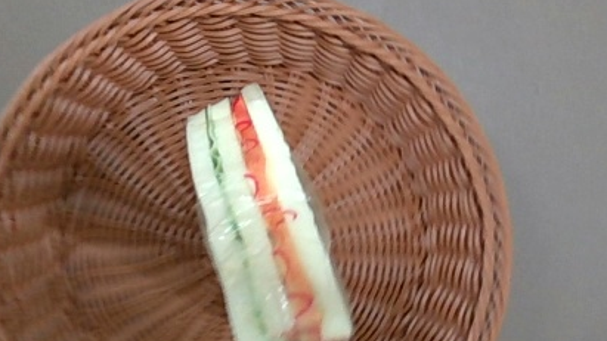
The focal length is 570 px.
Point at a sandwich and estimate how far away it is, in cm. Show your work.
Position in the image: (260, 238)
Opposite edges: (211, 257), (319, 222)
Size in pixels = √((319 - 211)² + (257 - 222)²) = 114 px
Real size ≈ 5.1 cm
Depth = focal length × real size / size in pixels = 570 × 5.1 / 114 = 25.5 cm
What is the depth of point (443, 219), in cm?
33.2
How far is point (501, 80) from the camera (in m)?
0.352
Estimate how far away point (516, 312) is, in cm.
37.0
